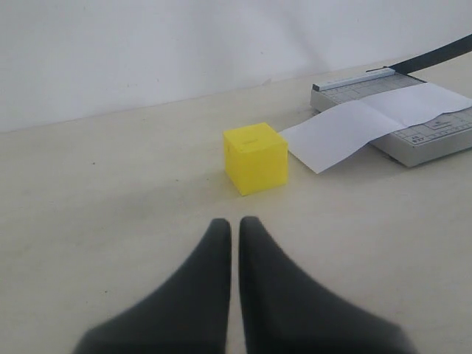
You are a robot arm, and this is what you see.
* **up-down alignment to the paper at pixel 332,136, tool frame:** 6.8 cm down
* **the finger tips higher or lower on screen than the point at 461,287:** higher
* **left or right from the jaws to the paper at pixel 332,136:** right
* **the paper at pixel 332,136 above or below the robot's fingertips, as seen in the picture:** above
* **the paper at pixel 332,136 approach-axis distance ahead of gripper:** 36.4 cm
